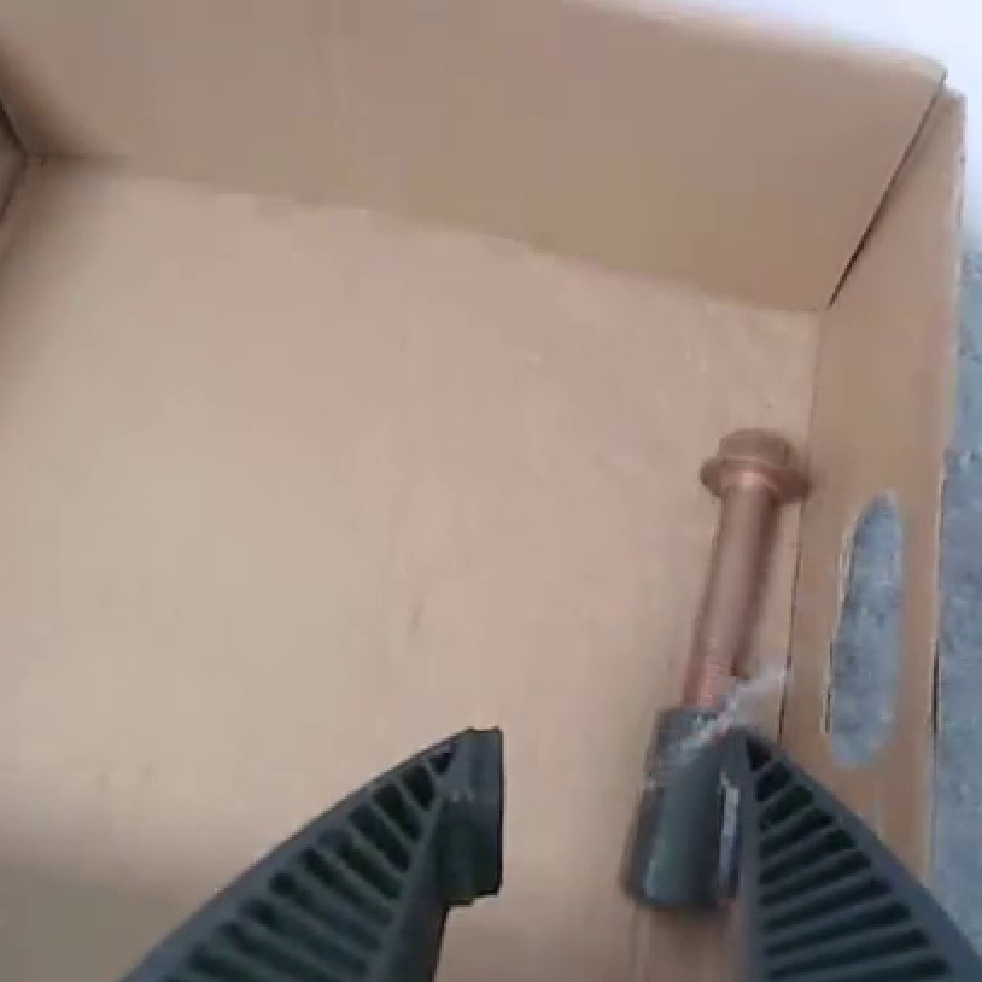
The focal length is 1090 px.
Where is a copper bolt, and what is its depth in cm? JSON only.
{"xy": [751, 471], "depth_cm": 23.0}
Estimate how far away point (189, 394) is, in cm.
22.3
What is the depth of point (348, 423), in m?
0.224
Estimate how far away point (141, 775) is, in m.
0.196
